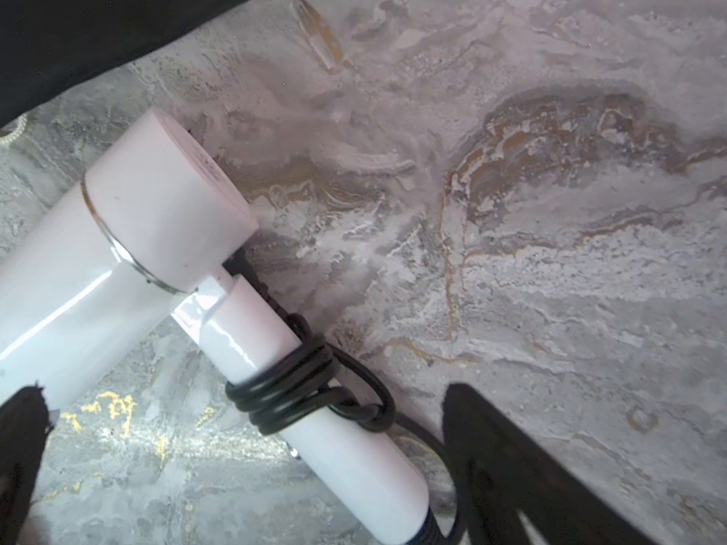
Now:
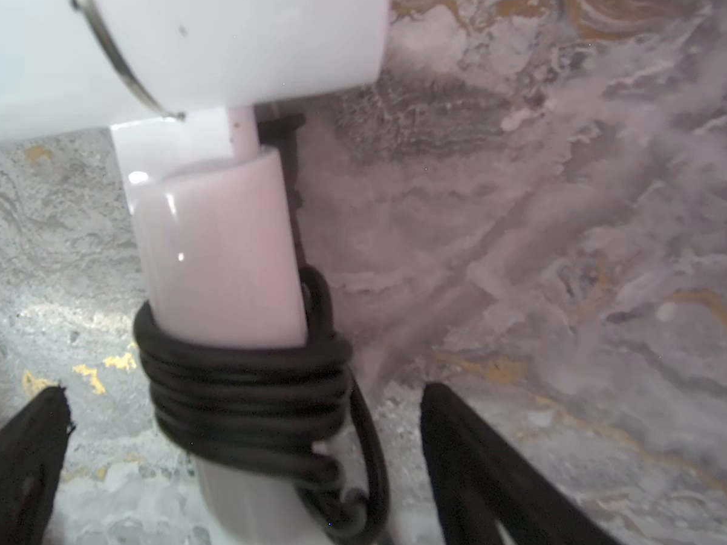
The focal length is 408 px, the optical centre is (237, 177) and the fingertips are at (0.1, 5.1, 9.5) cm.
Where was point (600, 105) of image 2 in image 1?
[342, 243]
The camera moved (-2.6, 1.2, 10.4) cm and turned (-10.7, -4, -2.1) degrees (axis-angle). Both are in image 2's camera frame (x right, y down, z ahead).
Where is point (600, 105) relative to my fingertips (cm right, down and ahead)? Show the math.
In image 1: (342, 243)
Lens distortion: small
With the camera's turn undone = (342, 243) rotated by (10.7, 4, 2.1) degrees = (370, 171)
Shift in x = 370 - 600 = -230 px
Pixels from centre = 370 - 237 = 133 px
Depth = (focal length * move right - pixels from centre * move ahead) / shift = (408 * (-2.6) - 133 * 10.4) / (-230) = (-1060.8 - 1383.2) / (-230) = -2444 / (-230) = 10.6 cm
Right of the camera ≈ 9.4 cm
Down from the camera ≈ -1.7 cm
From the fingertips = (right, down, depth) - fingertips = (9.4, -1.7, 10.6) - (0.1, 5.1, 9.5) = (9.3, -6.8, 1.1) cm
Between the fingers? no
